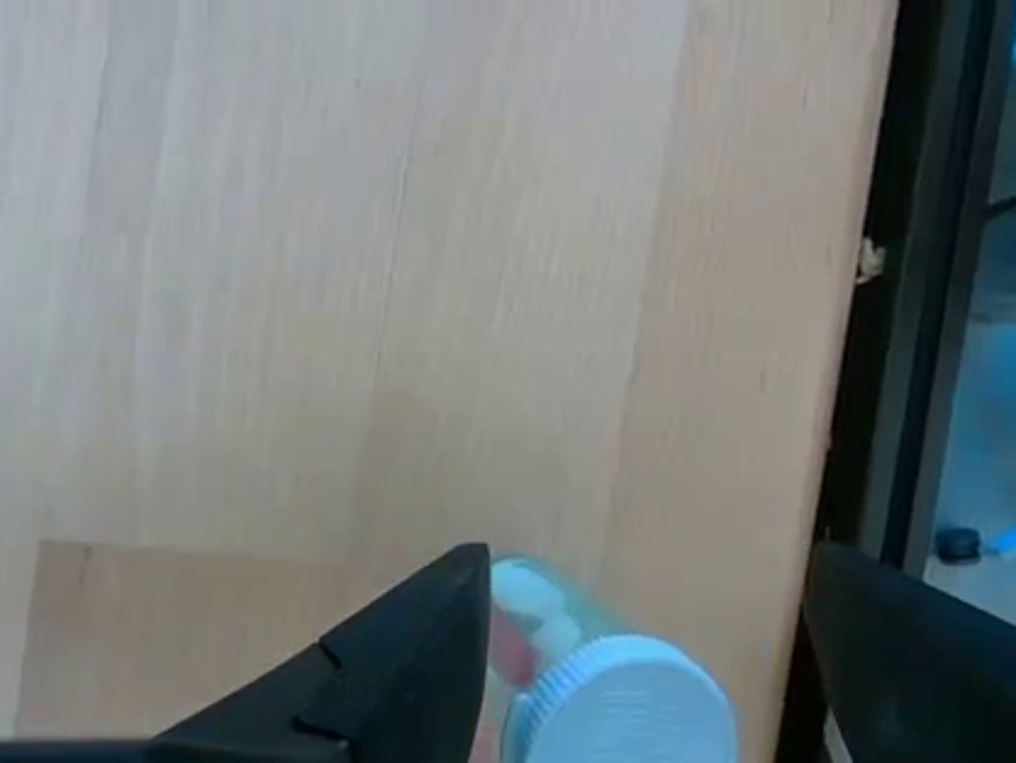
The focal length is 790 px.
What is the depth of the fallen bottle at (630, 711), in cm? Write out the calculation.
Physical span ~ 2.6 cm
Edges: (505, 719), (731, 705)
Apparent span = sqrt((731 - 505)**2 + (719 - 705)**2) = 226 px
Depth = focal length * physical span / apparent span = 790 * 2.6 / 226 = 9.1 cm
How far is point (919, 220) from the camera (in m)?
0.172
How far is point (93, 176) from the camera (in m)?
0.122
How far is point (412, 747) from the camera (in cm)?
7.3
